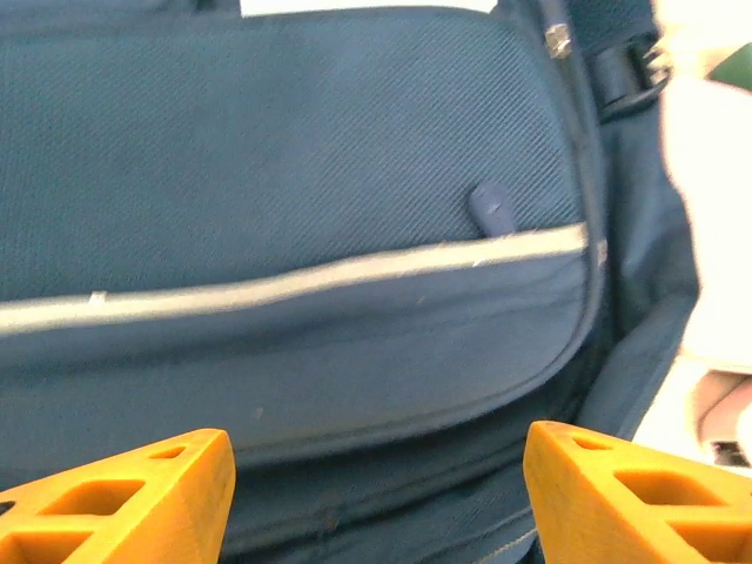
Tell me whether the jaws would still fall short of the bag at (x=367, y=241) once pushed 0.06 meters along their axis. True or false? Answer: True
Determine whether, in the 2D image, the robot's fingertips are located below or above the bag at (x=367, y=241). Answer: Below
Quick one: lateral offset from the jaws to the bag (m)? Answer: 0.003 to the left
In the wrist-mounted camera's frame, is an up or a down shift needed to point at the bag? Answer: up
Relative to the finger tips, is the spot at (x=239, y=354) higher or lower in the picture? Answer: Higher
